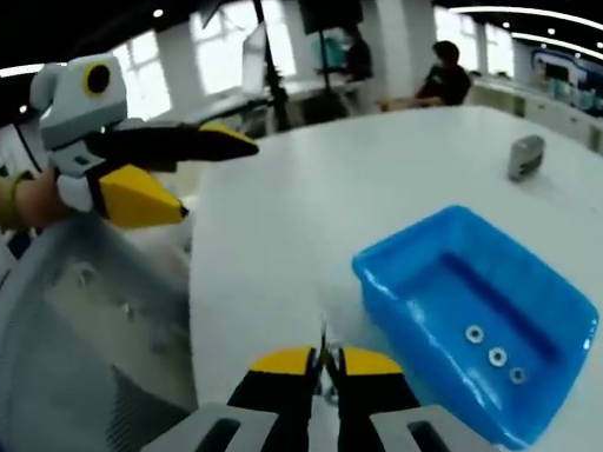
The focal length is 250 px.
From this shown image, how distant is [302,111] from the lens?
2550 millimetres

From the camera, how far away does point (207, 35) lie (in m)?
2.911

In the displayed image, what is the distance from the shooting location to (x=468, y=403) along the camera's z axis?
0.085 m

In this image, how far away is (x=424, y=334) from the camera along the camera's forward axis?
111 mm

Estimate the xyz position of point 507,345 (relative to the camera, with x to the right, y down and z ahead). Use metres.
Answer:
(0.153, 0.092, 0.124)

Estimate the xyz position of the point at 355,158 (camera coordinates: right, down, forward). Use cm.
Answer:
(9.9, -12.7, 44.9)

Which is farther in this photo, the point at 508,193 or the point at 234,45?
the point at 234,45

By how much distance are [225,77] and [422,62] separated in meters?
3.066

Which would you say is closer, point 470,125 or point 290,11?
point 470,125

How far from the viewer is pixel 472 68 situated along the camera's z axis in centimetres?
367.3

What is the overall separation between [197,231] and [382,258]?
266mm

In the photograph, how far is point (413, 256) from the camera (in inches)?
7.55

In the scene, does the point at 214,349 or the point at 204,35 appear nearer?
the point at 214,349

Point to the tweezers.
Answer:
(325,347)

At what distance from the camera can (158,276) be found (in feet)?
0.729

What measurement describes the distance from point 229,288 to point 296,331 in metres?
0.088

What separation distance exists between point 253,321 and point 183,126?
16.9 centimetres

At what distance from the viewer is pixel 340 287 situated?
0.216 m
